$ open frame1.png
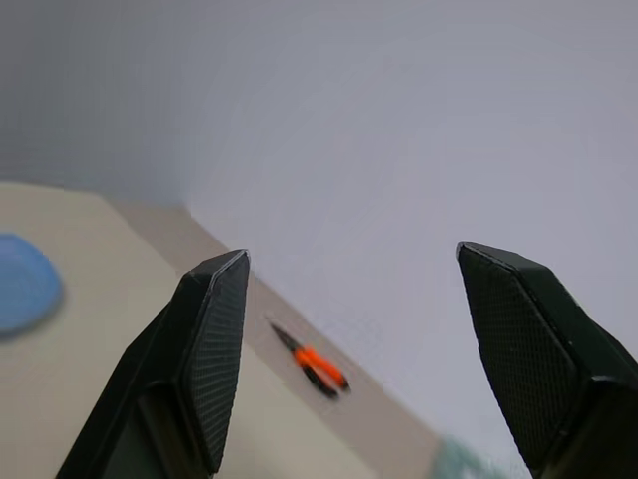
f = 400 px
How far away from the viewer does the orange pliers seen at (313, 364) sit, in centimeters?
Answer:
58.6
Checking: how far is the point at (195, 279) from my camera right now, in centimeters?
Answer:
7.7
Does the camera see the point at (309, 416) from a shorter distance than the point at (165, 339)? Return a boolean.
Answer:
false
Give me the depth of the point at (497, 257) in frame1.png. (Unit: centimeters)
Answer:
8.4
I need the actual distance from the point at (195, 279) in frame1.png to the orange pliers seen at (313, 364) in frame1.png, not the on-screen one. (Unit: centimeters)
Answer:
54.1
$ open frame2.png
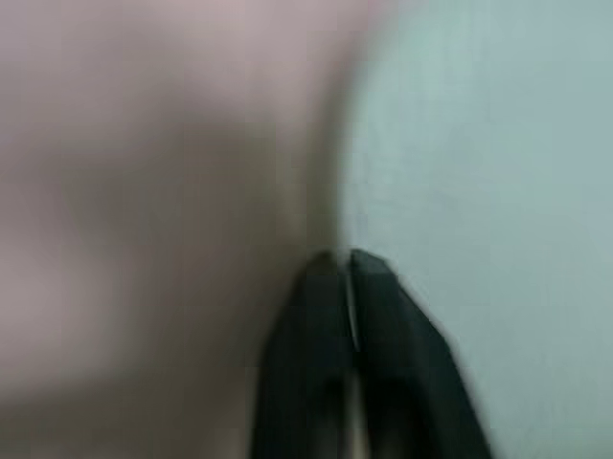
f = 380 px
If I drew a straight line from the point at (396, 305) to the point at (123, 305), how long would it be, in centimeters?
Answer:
5.9
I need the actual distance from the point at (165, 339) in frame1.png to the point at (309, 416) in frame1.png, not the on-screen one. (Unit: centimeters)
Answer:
48.2
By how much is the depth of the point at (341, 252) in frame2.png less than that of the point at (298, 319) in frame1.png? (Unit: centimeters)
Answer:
64.8
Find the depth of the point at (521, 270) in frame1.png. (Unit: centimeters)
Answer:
7.5
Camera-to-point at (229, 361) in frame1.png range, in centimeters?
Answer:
8.2
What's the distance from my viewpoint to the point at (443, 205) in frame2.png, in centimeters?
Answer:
12.0
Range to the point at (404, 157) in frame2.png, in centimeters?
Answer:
11.5
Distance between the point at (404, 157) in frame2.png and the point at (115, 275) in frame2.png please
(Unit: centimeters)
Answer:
8.5
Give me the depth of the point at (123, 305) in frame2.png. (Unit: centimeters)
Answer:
8.3
